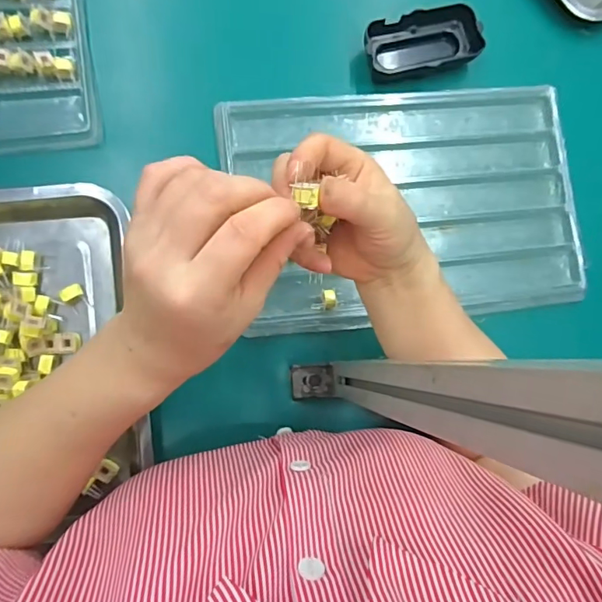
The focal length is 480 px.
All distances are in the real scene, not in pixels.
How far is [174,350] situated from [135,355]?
26mm

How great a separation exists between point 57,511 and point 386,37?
18.35 inches

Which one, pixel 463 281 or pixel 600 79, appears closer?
pixel 463 281

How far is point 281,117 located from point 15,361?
30.7cm

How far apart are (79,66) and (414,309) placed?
0.351 metres

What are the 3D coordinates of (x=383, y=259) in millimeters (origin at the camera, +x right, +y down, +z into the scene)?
(50, -25, 293)

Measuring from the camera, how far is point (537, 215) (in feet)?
1.511

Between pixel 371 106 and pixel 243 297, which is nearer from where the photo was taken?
pixel 243 297

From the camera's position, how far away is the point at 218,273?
7.95 inches

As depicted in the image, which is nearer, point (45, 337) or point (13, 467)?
point (13, 467)

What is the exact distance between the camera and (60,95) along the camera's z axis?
0.419 meters

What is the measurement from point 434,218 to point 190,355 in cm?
30.2

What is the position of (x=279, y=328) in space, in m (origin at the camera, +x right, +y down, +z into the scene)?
(-0.018, 0.024, 0.403)

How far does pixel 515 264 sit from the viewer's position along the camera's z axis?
0.455 meters

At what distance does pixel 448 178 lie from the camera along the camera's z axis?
0.463m

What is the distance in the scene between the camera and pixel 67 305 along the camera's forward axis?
1.277 feet

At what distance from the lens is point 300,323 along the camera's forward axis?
0.409 m

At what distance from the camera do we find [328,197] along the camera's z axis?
24.2cm

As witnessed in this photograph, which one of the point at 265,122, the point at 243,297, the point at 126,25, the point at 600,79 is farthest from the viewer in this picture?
the point at 126,25

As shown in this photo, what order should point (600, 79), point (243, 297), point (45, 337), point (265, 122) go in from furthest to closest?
point (600, 79), point (265, 122), point (45, 337), point (243, 297)

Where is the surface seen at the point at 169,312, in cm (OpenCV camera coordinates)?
(-5.7, 0.5, 20.9)

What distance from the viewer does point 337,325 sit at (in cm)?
42.0

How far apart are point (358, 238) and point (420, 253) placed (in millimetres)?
52
